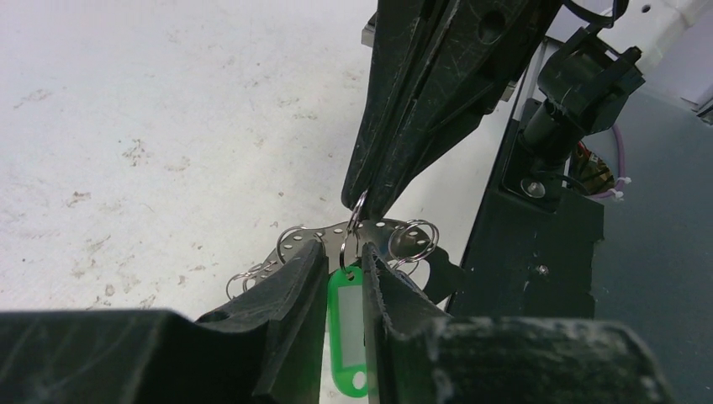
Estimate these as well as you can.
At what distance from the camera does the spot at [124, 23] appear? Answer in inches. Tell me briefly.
About 19.7 inches from the camera.
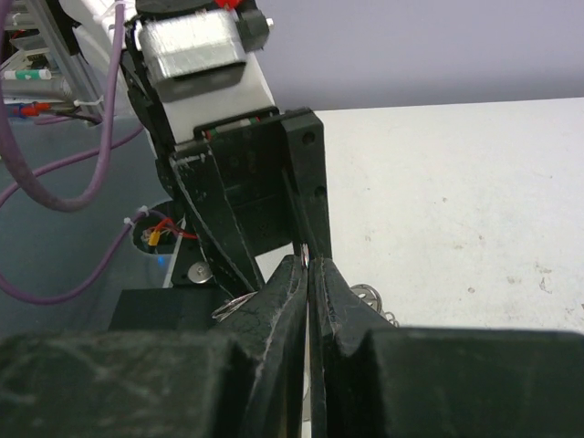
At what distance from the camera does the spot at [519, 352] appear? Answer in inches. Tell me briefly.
About 1.3 inches from the camera.
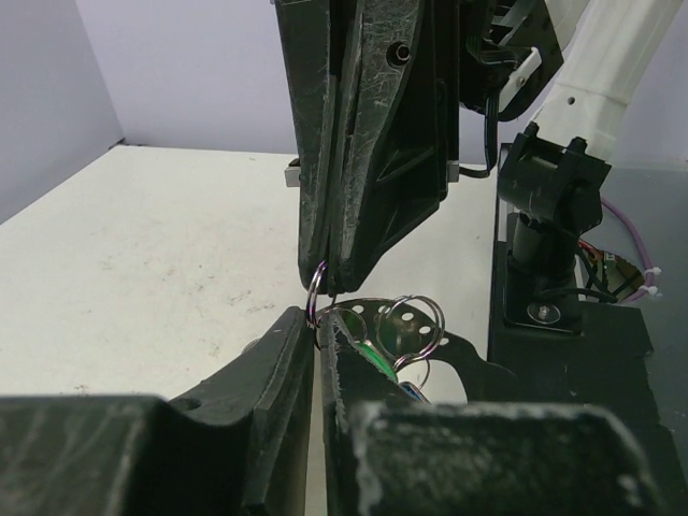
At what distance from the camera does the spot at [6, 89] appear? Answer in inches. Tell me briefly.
About 27.4 inches from the camera.
